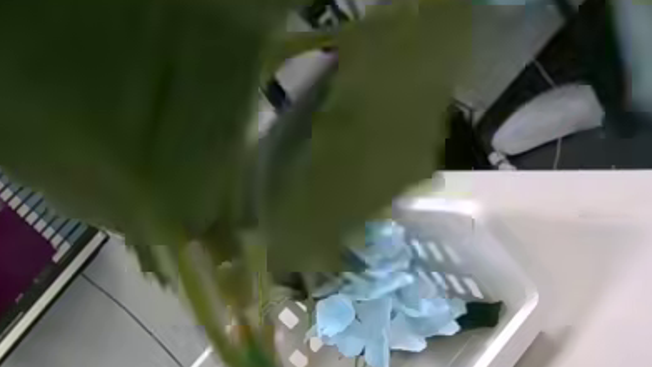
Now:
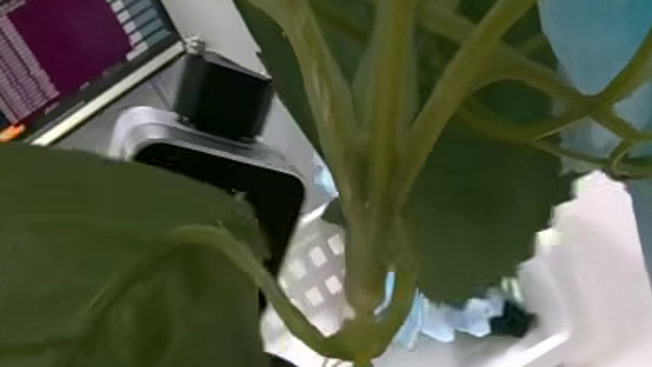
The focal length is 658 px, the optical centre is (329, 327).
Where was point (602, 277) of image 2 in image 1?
[549, 247]
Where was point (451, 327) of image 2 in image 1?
[420, 336]
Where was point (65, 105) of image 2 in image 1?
[5, 321]
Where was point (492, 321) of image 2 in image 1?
[459, 319]
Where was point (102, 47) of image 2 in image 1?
[28, 258]
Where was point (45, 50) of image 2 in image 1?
out of view
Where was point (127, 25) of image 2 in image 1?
[46, 232]
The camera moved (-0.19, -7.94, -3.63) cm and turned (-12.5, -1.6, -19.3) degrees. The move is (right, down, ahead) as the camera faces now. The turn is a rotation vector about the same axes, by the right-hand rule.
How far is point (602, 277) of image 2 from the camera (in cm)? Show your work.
Same point in image 1: (549, 247)
Lens distortion: small
Corrected for the turn = (549, 247) rotated by (12.5, 1.6, 19.3) degrees = (618, 183)
Shift in y = 183 - 277 = -94 px
Pixels from centre = 183 - 327 = -144 px
Depth = (focal length * move down - pixels from centre * move ahead) / shift = (658 * (-7.94) - (-144) * (-3.63)) / (-94) = (-5224.52 - 522.72) / (-94) = -5747.24 / (-94) = 61.1 cm
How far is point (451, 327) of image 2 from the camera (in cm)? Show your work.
Same point in image 1: (420, 336)
Lens distortion: small
Corrected for the turn = (420, 336) rotated by (12.5, 1.6, 19.3) degrees = (456, 227)
Shift in y = 227 - 327 = -100 px
Pixels from centre = 227 - 327 = -100 px
Depth = (focal length * move down - pixels from centre * move ahead) / shift = (658 * (-7.94) - (-100) * (-3.63)) / (-100) = (-5224.52 - 363) / (-100) = -5587.52 / (-100) = 55.9 cm
